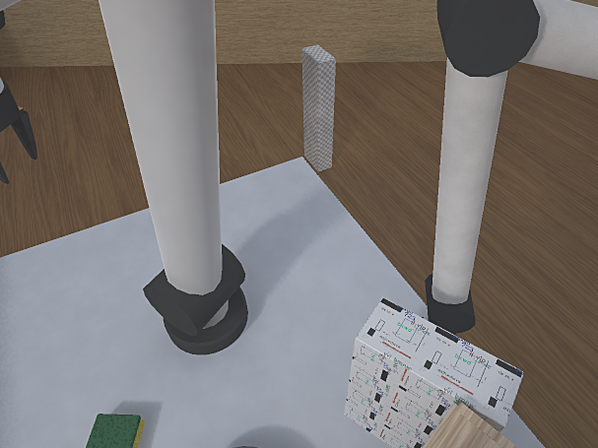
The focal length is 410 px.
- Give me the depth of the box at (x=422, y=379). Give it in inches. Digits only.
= 15.0
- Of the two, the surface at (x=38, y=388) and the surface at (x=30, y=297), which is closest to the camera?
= surface at (x=38, y=388)
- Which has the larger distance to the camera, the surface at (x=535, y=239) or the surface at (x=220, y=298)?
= surface at (x=535, y=239)
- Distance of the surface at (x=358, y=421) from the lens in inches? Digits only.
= 21.8
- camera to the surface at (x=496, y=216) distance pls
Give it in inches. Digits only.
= 68.6
